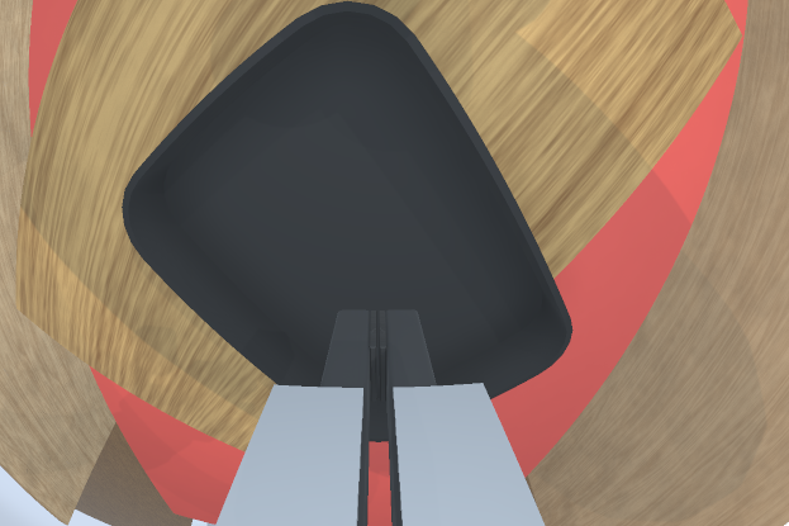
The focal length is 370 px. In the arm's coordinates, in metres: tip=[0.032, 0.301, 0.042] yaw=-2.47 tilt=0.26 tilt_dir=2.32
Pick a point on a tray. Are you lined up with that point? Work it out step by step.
Tray: at (346, 211)
Spot straight below the gripper: (373, 220)
Offset right in the picture ≈ -0.016 m
Offset up in the picture ≈ 0.007 m
Picture right, in the arm's axes = (cos(yaw), sin(yaw)) = (cos(-2.47), sin(-2.47)) = (-0.783, -0.622)
Picture up, in the arm's axes = (-sin(yaw), cos(yaw)) = (0.622, -0.783)
Move = offset right × picture right + offset up × picture up = -0.016 × (-0.783, -0.622) + 0.007 × (0.622, -0.783) = (0.017, 0.004) m
Goal = tip + move = (0.032, 0.301) + (0.017, 0.004) = (0.049, 0.305) m
Distance to move = √(0.017² + 0.004²) = 0.017 m
Lined up (within 0.02 m)? 0.017 < 0.02, so yes
